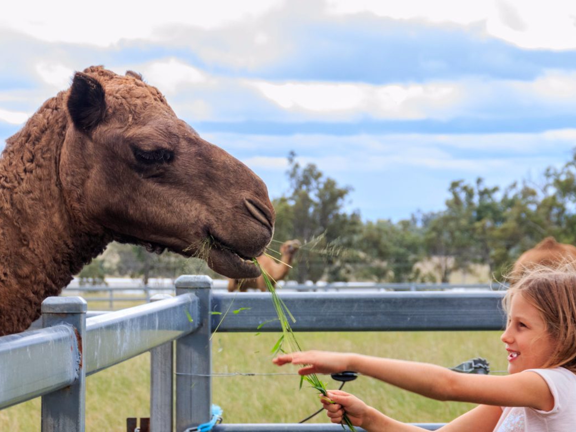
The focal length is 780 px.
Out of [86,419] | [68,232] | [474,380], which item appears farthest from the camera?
[86,419]

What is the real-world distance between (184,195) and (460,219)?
49.3 metres

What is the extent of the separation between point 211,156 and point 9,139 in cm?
79

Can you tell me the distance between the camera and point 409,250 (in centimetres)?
4707

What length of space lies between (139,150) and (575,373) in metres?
1.68

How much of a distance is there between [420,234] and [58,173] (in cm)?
5328

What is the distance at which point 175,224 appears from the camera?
294cm

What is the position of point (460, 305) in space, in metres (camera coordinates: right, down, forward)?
(0.73, 0.38, 3.29)

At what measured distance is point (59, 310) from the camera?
68.2 inches

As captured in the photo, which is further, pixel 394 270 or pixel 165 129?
pixel 394 270

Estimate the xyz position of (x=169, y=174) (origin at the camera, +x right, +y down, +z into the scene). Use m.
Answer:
(-0.45, -0.16, 2.95)

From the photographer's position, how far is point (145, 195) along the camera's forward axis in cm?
294

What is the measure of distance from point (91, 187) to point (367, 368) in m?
1.42

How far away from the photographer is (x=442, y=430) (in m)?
2.68

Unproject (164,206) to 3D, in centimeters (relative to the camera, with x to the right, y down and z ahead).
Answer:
(-47, -4, 294)

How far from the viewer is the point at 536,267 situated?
2609 mm

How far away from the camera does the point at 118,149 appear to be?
2.91 metres

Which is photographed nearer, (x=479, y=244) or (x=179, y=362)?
(x=179, y=362)

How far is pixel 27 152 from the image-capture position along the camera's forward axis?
9.64 ft

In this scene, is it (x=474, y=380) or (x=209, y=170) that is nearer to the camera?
(x=474, y=380)

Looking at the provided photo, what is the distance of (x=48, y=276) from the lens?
2818mm

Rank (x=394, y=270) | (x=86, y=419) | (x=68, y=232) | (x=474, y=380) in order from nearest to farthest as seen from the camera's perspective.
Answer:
(x=474, y=380), (x=68, y=232), (x=86, y=419), (x=394, y=270)

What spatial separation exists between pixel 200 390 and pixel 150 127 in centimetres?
106
